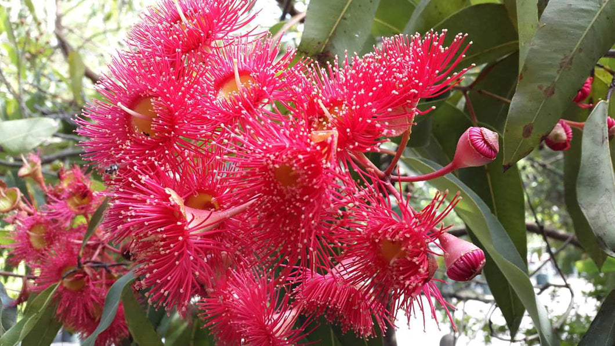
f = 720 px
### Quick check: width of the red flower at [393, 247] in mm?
Maybe 45 mm.

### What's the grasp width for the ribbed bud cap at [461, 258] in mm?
The ribbed bud cap at [461, 258]: about 13 mm.

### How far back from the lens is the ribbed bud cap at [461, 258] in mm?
It's 243 mm away.

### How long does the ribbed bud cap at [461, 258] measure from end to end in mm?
I'd guess 18 mm.

